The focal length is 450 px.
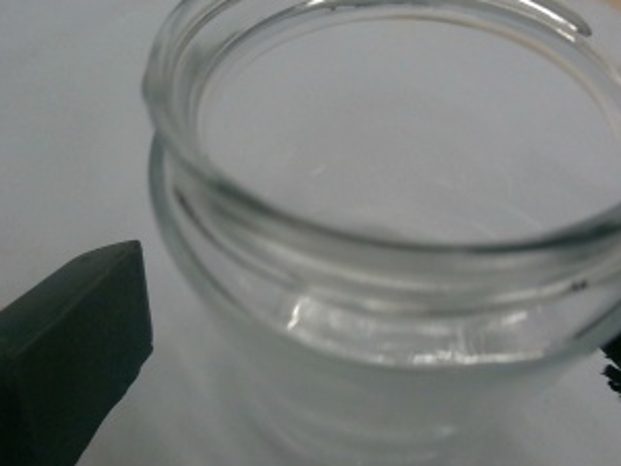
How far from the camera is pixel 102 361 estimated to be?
7.4 cm

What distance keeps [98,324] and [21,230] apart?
13.5cm

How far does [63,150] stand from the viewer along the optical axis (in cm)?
20.6

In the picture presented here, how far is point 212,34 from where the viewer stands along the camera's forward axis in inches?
9.77

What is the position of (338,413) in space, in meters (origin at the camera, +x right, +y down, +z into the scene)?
(0.008, 0.049, 0.123)

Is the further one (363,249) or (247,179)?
(247,179)

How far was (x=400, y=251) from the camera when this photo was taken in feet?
0.520

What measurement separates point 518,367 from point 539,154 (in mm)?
113

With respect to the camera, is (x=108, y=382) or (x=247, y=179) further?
(x=247, y=179)

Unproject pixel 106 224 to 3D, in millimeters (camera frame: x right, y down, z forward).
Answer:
(-80, -3, 180)

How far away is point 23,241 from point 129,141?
61mm

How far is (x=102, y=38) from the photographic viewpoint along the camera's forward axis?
0.846 ft

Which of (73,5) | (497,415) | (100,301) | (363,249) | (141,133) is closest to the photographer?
(100,301)

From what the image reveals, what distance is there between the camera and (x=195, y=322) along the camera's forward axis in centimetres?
15.2

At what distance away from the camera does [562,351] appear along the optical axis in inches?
4.93

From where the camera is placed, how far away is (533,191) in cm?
18.6

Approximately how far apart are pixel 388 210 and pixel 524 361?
80 mm
